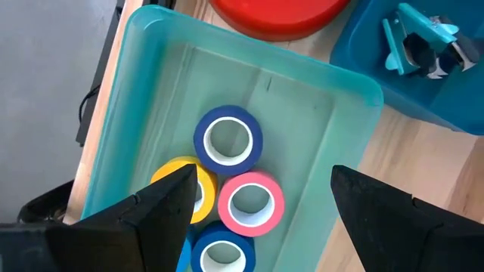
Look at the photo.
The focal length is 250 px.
Which direction, right or left, gets the teal bin at 193,68 over to the blue bin at 441,101?
=> Right.
Should the gripper go down or up in the frame to widen its gap from the teal bin at 193,68?
=> Down.
